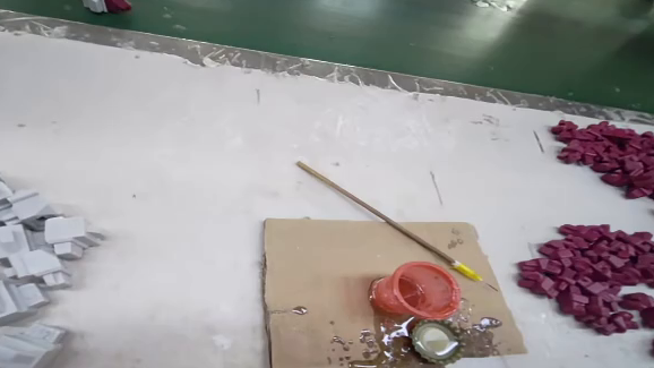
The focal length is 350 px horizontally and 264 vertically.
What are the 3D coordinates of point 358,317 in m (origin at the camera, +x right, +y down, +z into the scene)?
(0.018, 0.098, 0.187)

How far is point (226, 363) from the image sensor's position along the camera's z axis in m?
0.150

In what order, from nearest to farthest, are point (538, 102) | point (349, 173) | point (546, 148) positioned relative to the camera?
point (349, 173)
point (546, 148)
point (538, 102)

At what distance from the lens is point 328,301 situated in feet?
0.611

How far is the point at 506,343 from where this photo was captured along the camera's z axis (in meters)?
0.205

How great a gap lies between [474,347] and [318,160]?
18.3cm

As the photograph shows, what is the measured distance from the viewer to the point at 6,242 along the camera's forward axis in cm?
13.4

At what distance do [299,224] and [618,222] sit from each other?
0.277 m

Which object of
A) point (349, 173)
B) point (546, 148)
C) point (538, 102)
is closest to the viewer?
point (349, 173)

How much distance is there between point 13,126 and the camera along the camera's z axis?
0.193 m

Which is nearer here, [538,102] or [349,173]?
[349,173]

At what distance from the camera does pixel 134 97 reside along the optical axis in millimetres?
239

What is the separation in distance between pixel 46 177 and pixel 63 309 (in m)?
0.098

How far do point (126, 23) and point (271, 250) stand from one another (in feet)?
0.897

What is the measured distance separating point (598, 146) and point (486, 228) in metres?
0.179

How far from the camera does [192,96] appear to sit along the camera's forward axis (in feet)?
0.846

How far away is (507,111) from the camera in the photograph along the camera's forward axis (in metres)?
0.377

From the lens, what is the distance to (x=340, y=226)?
22.3cm

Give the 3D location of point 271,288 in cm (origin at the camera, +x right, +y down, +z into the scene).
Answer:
(-3.0, 7.4, 17.8)

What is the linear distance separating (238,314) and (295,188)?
0.371 ft

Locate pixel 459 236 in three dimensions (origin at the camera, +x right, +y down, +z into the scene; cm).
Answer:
(8.7, 4.9, 25.0)
